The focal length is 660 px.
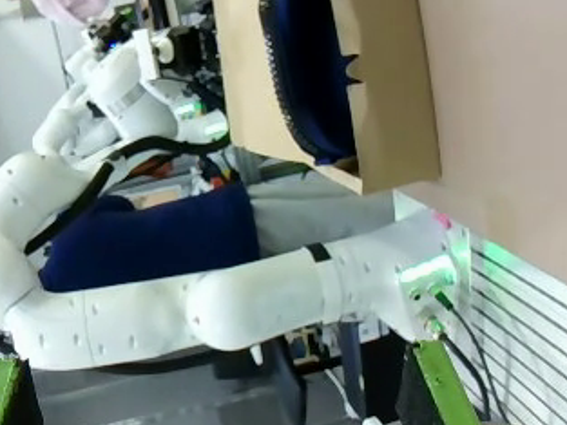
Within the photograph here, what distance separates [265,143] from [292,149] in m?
0.079

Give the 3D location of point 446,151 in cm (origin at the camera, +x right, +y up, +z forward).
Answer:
(15.7, 5.8, 62.1)

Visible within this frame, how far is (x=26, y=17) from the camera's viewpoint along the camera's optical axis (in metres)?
5.669

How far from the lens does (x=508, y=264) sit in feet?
2.683

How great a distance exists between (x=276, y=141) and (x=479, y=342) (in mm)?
413

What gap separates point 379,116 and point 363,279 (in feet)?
1.212

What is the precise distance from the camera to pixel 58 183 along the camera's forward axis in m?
1.023

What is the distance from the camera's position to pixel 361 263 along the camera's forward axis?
0.929 meters

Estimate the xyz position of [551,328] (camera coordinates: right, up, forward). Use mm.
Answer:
(324, -137, 744)

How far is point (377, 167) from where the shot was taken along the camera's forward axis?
61.5 centimetres

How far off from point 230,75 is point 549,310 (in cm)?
53.2

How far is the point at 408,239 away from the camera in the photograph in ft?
3.122

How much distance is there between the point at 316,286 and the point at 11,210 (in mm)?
483

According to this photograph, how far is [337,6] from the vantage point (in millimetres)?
581

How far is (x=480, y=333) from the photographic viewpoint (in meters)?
0.916

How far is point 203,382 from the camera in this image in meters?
4.829

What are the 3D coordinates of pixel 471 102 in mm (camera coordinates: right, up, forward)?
(165, 94, 556)

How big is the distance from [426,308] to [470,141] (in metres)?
0.419
